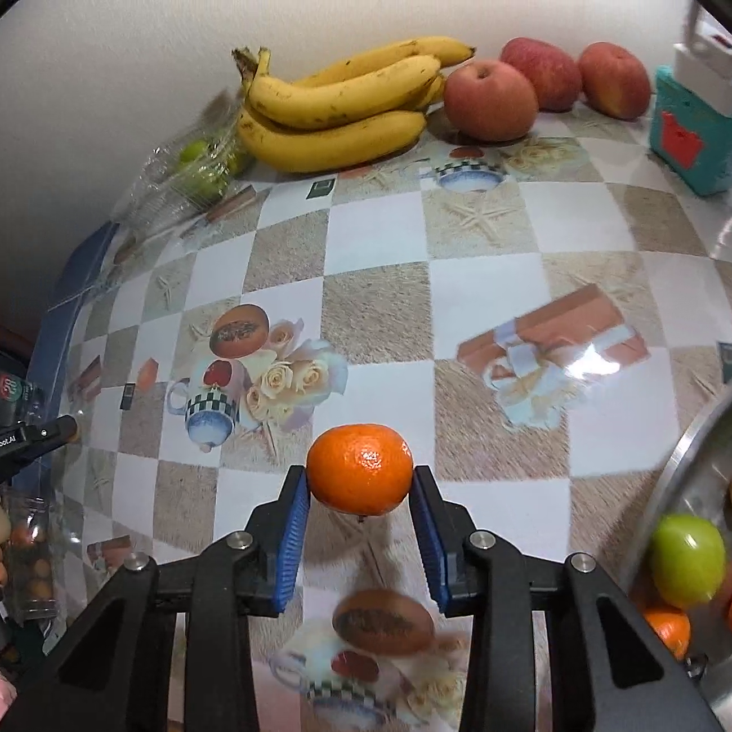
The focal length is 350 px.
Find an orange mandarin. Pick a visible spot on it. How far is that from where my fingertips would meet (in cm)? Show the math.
Where the fingertips would meet: at (358, 482), depth: about 12.9 cm
Orange mandarin: at (359, 467), depth: about 11.2 cm
Forward = object depth - fingertip depth = 11.2 - 12.9 = -1.7 cm
Right of the fingertips: about 0.0 cm
Down from the fingertips: about -1.0 cm
Distance = sqrt(forward^2 + right^2 + down^2) = sqrt((-1.7)^2 + 0.0^2 + (-1.0)^2) = 2.0 cm
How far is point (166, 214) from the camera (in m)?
0.315
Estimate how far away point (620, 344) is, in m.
0.139
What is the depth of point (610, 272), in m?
0.148
